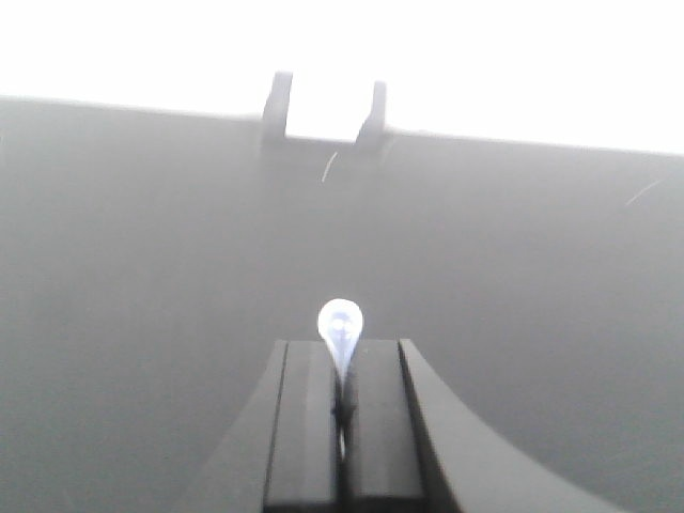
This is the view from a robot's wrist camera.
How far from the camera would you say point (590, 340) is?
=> Roughly 45.6 centimetres from the viewpoint.
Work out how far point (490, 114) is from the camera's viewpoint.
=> About 69.4 centimetres from the camera.
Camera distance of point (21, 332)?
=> I'd say 41.9 centimetres.
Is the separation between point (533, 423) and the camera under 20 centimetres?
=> no
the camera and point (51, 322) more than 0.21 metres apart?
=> yes
